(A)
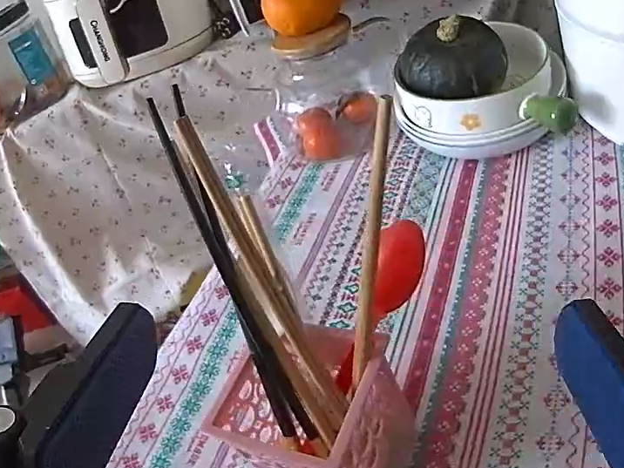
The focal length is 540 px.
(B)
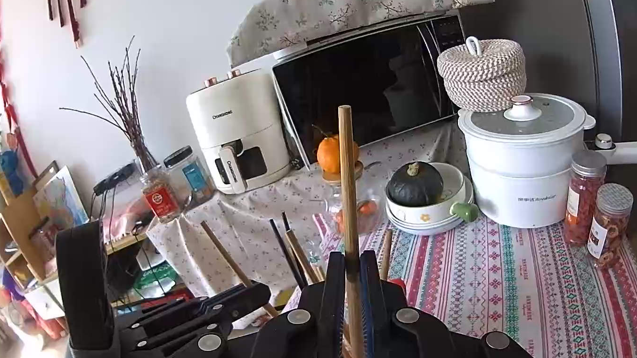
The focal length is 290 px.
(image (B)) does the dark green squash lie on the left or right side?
right
